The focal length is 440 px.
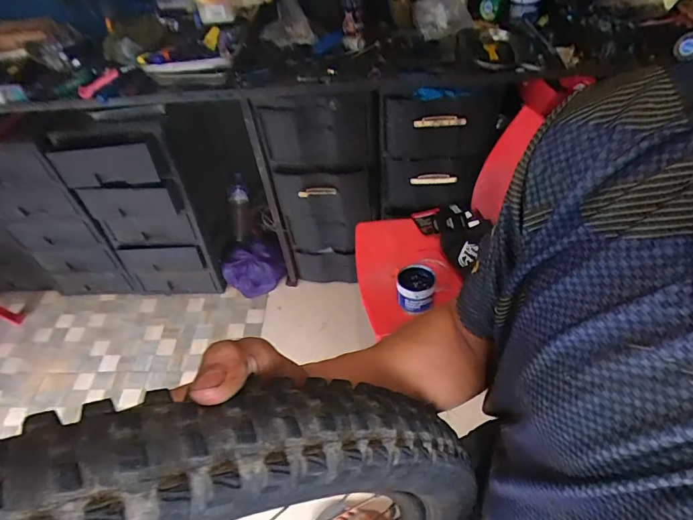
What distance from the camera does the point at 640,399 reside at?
0.201 m

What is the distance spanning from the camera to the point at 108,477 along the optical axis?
17.4 cm

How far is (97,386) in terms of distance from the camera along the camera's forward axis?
159.4cm

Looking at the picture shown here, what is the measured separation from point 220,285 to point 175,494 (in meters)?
1.644

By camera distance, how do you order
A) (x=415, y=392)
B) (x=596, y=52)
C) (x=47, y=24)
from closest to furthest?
(x=415, y=392) < (x=596, y=52) < (x=47, y=24)

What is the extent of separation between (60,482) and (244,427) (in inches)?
2.89

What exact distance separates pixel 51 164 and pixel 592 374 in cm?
153.4

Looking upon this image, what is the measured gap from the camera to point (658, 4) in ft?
3.916

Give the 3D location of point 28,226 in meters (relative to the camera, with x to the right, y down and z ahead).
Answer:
(-1.123, -0.117, 1.556)

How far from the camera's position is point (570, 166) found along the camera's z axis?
25.4cm

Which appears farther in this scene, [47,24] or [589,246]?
[47,24]

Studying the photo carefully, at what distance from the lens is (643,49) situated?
1.114 meters

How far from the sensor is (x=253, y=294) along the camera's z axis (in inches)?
70.19

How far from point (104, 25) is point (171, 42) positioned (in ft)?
0.956

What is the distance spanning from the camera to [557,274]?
25.9cm

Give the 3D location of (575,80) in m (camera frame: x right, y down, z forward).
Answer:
(0.598, -0.468, 1.150)

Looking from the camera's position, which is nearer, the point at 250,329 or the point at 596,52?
the point at 596,52

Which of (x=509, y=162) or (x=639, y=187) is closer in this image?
(x=639, y=187)

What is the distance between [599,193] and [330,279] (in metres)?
1.536

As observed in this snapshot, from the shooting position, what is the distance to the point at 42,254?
5.501 ft

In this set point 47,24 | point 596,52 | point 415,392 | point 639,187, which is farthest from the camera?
point 47,24

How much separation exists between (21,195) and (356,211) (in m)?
1.095

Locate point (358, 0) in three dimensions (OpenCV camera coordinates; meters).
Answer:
(0.035, -0.731, 1.240)
